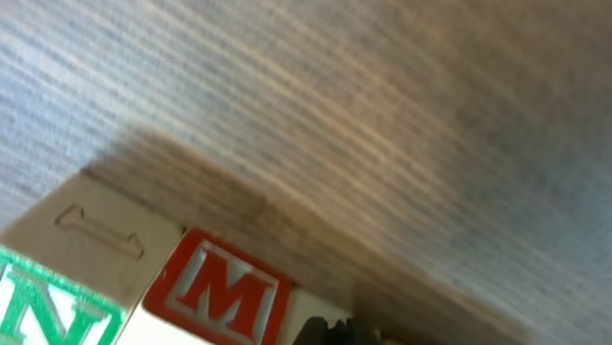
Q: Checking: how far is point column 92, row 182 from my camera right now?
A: 11.4cm.
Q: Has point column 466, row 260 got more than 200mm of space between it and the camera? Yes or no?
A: No.
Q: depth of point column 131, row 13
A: 9.6cm.
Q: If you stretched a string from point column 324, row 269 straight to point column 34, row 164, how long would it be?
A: 7.7cm.
